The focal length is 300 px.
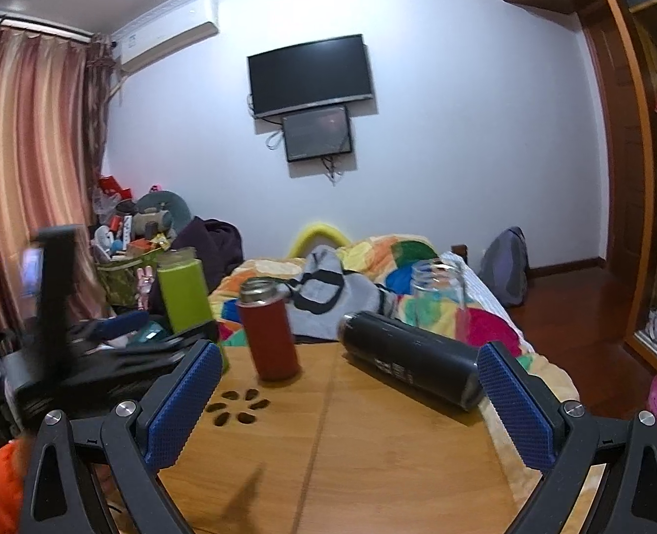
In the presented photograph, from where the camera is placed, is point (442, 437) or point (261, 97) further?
point (261, 97)

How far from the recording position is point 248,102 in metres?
1.697

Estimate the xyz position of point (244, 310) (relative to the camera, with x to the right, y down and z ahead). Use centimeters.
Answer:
(-10.1, 5.3, 35.4)

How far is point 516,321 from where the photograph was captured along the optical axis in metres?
1.422

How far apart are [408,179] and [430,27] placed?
3.456ft

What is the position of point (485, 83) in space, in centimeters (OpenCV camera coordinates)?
(98.0, -116.0, 147.6)

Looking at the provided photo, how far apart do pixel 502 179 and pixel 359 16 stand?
4.604 ft

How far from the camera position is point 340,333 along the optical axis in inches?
15.58

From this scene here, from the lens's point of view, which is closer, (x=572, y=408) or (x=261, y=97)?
(x=572, y=408)

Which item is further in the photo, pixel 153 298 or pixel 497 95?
pixel 497 95

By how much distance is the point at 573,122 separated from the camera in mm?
1439

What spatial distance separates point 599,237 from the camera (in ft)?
5.435

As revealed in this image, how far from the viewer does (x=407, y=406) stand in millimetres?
287

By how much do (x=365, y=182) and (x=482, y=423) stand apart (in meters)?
1.688

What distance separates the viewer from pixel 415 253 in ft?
3.218

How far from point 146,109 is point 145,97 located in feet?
0.374

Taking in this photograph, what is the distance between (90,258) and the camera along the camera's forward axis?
1.623 m

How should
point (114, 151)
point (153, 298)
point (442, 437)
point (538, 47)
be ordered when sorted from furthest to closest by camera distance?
point (114, 151), point (538, 47), point (153, 298), point (442, 437)

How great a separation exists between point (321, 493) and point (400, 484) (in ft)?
0.209

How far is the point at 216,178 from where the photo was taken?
187.6 cm

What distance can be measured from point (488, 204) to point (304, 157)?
119.2 cm

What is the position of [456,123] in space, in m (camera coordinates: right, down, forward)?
(0.773, -0.878, 1.592)

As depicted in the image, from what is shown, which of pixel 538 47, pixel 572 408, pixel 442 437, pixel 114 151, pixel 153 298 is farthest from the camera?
pixel 114 151
